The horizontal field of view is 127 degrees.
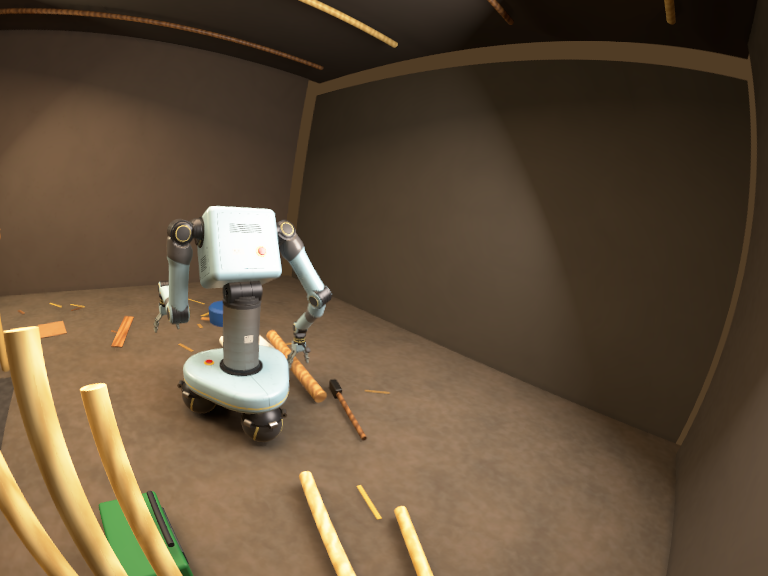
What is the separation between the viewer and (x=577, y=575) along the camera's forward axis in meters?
0.742

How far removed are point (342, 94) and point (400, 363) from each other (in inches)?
114.94

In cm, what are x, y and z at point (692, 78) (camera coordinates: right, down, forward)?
(187.9, -127.6, 121.6)

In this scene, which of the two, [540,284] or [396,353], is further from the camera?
[396,353]

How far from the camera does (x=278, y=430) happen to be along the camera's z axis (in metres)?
1.284

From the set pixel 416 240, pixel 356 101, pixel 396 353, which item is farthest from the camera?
pixel 356 101

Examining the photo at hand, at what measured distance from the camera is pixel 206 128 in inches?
116.24

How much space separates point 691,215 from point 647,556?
1753 millimetres

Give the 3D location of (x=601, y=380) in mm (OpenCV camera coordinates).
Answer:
(1389, 591, 1852)

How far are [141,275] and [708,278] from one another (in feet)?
14.941

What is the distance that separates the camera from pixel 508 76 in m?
2.112

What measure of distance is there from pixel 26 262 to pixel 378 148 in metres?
3.583

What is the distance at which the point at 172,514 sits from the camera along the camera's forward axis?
2.662 ft

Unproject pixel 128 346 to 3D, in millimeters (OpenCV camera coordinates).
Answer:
(-1632, 374, 1767)

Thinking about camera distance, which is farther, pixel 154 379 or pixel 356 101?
pixel 356 101

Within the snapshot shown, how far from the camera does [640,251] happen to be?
65.05 inches

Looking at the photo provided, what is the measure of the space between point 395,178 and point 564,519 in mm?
2768

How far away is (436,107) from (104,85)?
307.8 cm

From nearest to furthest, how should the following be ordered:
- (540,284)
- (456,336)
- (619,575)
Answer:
(619,575) → (540,284) → (456,336)

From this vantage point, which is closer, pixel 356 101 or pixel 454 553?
pixel 454 553

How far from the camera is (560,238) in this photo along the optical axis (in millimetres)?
2014

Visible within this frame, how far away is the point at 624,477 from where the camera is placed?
122.9cm

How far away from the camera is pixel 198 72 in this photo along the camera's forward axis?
2.667m
